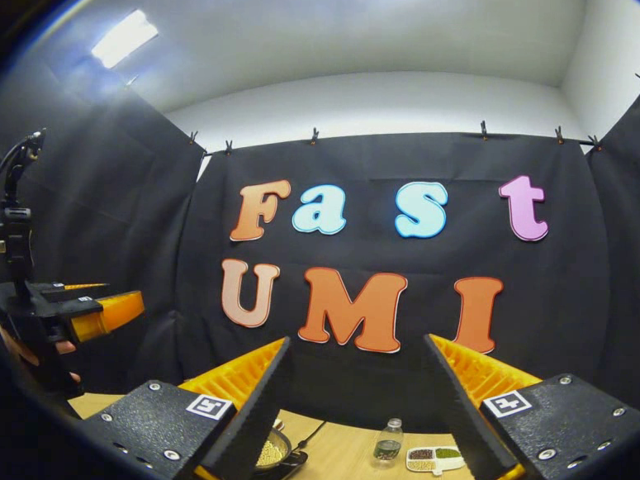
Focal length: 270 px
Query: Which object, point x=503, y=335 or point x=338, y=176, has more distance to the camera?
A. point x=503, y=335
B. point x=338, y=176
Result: B
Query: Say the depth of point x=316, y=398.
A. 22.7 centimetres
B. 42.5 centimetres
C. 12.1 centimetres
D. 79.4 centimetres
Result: D
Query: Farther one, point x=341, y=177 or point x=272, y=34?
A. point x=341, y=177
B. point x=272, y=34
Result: B
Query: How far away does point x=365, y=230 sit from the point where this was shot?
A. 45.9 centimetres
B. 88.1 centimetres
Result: B
